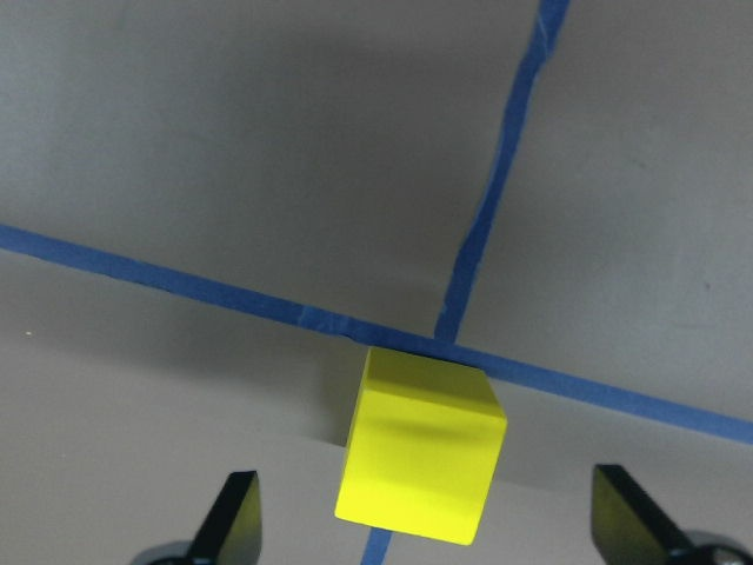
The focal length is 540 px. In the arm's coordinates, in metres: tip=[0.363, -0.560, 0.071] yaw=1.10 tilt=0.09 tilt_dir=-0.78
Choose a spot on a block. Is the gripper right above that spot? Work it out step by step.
Block: at (430, 423)
Spot straight below the gripper: (418, 442)
Gap right in the image ≈ 0.004 m
Gap up in the image ≈ 0.007 m
Image right, in the arm's axes = (cos(yaw), sin(yaw)) = (cos(1.10), sin(1.10)) = (0.454, 0.891)
Image up, in the arm's axes = (-sin(yaw), cos(yaw)) = (-0.891, 0.454)
Move = gap right × image right + gap up × image up = 0.004 × (0.454, 0.891) + 0.007 × (-0.891, 0.454) = (-0.004, 0.007) m
Target = tip + move = (0.363, -0.560) + (-0.004, 0.007) = (0.359, -0.553) m
Length of the move = √((-0.004)² + 0.007²) = 0.008 m
Lined up (within 0.02 m)? 0.008 < 0.02, so yes
